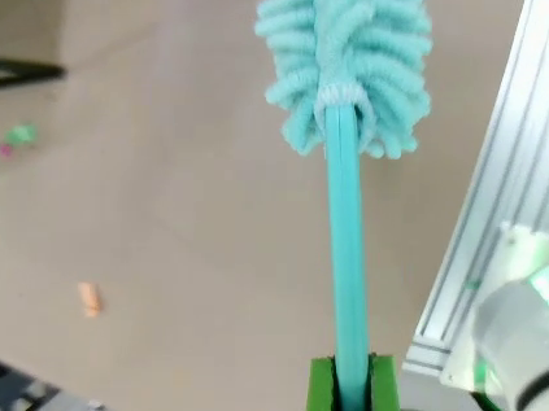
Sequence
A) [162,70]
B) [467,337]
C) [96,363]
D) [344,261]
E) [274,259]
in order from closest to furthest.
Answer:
[344,261] < [162,70] < [274,259] < [96,363] < [467,337]

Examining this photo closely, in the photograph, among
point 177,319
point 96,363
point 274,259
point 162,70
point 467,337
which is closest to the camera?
point 162,70

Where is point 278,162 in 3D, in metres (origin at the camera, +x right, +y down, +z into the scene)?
(0.003, -0.038, 0.414)

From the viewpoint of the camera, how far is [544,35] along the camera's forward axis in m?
0.46

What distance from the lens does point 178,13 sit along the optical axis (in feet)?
1.28

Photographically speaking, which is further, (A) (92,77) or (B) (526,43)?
(B) (526,43)

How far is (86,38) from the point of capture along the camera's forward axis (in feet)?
1.35

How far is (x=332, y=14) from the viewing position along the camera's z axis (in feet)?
0.44

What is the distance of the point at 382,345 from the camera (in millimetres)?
449

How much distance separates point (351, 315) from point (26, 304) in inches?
20.62

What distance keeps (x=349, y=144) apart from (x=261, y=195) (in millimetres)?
292

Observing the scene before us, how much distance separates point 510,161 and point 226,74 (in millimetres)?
338

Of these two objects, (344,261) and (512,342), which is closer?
(344,261)

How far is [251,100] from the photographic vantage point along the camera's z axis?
402mm

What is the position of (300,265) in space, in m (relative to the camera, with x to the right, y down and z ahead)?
(0.024, 0.056, 0.439)

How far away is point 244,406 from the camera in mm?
504

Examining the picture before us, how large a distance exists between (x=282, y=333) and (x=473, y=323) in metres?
0.27

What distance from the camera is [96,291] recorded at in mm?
494

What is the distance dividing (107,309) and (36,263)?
10.2 cm

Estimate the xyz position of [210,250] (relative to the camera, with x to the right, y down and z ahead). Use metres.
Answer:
(-0.062, 0.043, 0.452)

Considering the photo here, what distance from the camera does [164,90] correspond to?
414mm

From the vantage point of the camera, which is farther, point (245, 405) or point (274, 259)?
point (245, 405)

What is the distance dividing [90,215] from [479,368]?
528 millimetres
